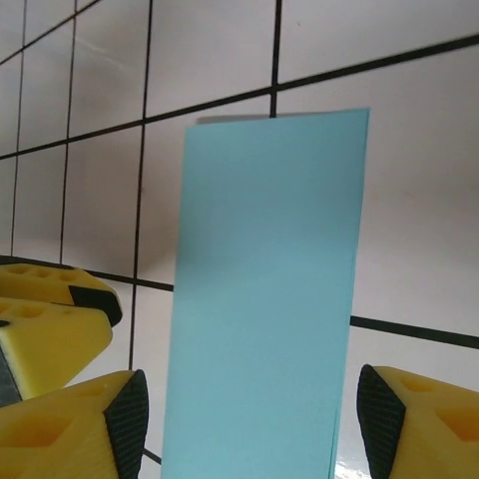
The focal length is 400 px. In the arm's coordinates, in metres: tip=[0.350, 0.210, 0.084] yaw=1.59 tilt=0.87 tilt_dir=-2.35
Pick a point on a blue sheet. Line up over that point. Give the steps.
Blue sheet: at (269, 210)
Where the gripper would land: (375, 349)
Offset right in the picture: about -0.045 m
Offset up in the picture: about 0.060 m
Picture right, in the arm's axes = (cos(yaw), sin(yaw)) = (cos(1.59), sin(1.59)) = (-0.019, 1.000)
Picture up, in the arm's axes = (-sin(yaw), cos(yaw)) = (-1.000, -0.019)
Move = offset right * picture right + offset up * picture up = -0.045 * (-0.019, 1.000) + 0.060 * (-1.000, -0.019) = (-0.059, -0.046) m
Target = tip + move = (0.350, 0.210) + (-0.059, -0.046) = (0.291, 0.164) m
Length of the move = sqrt((-0.059)^2 + (-0.046)^2) = 0.075 m
Lined up already (within 0.02 m)? 0.075 >= 0.02, so no
